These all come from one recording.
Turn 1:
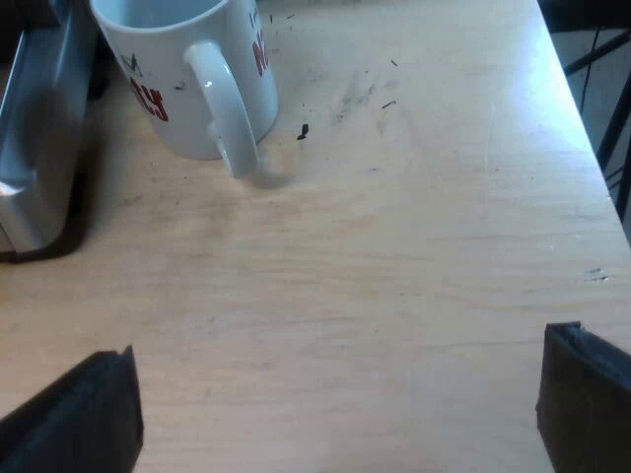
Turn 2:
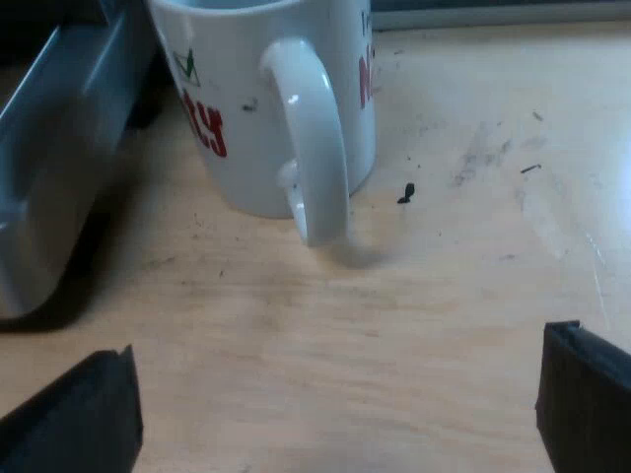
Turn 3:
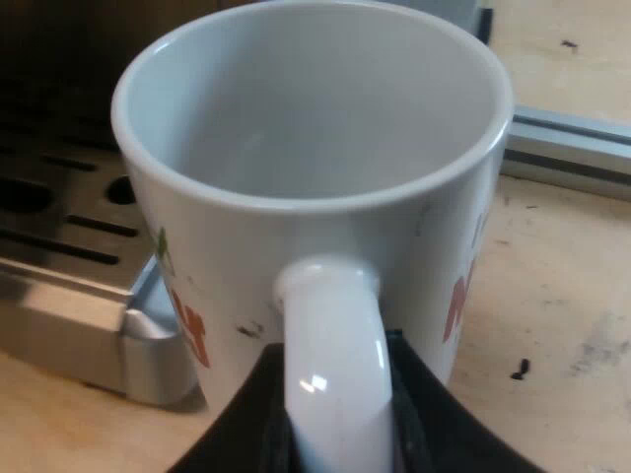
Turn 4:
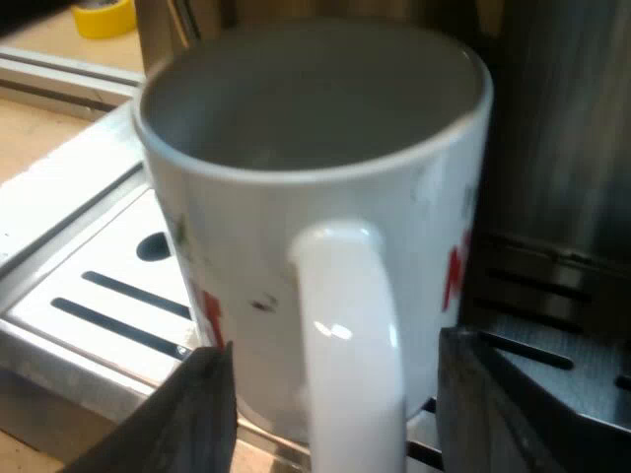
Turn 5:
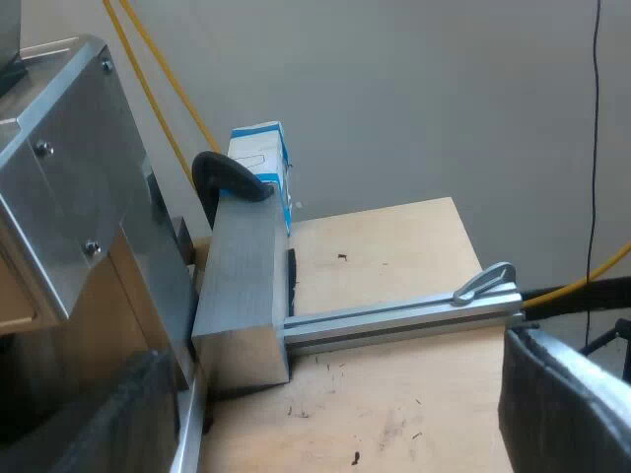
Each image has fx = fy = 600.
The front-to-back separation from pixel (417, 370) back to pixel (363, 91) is 61 cm.
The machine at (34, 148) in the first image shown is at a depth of 32 cm.
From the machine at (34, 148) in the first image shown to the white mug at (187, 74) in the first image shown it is 9 cm.
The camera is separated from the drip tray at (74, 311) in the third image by 24 cm.
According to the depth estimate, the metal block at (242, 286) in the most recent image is 60 cm from the camera.
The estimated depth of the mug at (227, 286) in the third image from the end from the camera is 12 cm.
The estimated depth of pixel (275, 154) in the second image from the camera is 23 cm.
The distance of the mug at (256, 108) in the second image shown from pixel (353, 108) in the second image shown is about 4 cm.
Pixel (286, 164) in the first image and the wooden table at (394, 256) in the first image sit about 9 cm from each other.
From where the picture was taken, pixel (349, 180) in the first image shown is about 35 cm away.
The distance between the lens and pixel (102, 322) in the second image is 24 cm.
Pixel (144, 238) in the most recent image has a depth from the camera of 48 cm.
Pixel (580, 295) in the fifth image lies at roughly 161 cm from the camera.
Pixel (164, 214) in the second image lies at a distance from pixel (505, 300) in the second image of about 15 cm.
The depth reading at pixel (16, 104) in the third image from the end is 32 cm.
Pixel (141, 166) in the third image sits 11 cm from the camera.
